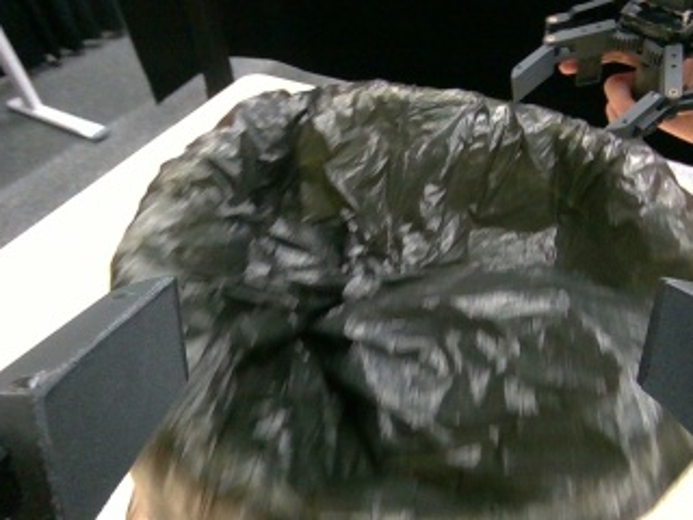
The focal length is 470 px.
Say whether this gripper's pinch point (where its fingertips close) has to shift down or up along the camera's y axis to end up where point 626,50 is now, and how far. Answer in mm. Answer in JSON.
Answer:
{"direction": "up", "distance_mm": 155}

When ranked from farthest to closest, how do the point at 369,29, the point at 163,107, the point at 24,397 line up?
the point at 163,107
the point at 369,29
the point at 24,397

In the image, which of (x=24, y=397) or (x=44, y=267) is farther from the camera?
(x=44, y=267)

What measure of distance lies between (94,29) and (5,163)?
0.98 m

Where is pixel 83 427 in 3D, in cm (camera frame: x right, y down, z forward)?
(-3.5, 2.2, 6.3)

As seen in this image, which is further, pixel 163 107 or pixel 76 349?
pixel 163 107

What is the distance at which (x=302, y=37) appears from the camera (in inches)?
62.23

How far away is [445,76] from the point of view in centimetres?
143.5

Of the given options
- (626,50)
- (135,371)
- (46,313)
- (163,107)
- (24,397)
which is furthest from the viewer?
(163,107)

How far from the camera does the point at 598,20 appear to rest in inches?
13.24

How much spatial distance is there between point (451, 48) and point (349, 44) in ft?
1.12

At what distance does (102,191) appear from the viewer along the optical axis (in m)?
0.52

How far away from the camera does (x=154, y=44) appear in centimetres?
148.9

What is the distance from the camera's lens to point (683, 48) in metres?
0.29

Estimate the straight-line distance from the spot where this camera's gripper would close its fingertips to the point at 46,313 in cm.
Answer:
40.3

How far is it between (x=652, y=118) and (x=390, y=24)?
1276 millimetres

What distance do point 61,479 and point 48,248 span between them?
18.83 inches

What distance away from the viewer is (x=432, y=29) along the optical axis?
135.5cm

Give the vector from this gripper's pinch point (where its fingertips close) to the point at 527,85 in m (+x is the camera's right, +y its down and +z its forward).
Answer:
(0.123, -0.141, 0.240)

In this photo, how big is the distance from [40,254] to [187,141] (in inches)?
8.22

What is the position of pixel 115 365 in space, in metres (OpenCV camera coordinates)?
(-0.034, 0.015, 0.070)

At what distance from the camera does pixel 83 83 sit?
6.866 feet

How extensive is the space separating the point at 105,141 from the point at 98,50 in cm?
84.7

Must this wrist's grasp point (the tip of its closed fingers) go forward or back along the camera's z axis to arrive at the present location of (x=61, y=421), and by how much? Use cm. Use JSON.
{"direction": "back", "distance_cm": 5.4}

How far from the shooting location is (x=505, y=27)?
1.25m

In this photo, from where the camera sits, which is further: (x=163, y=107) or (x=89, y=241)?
(x=163, y=107)

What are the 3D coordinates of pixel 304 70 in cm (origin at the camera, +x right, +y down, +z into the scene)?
(-14.8, -67.3, 167.5)
